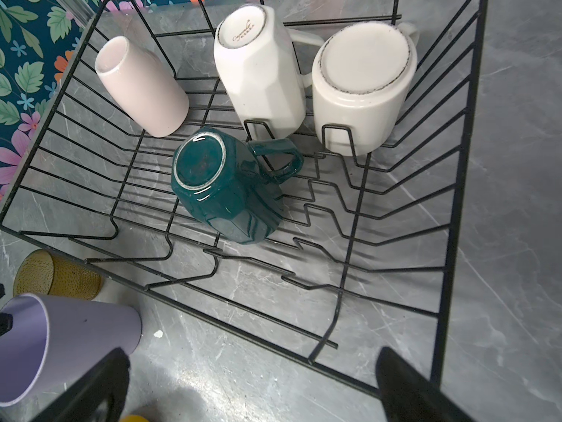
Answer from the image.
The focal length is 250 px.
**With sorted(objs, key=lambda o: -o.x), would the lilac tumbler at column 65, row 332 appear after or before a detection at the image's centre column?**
After

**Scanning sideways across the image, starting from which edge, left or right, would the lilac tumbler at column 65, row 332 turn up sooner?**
Left

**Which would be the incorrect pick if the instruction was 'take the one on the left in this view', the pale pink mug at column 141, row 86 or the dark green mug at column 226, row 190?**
The dark green mug

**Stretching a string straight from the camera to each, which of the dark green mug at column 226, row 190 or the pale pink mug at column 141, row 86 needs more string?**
The pale pink mug

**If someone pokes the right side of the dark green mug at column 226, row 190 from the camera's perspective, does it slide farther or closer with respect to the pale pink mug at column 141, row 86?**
Closer

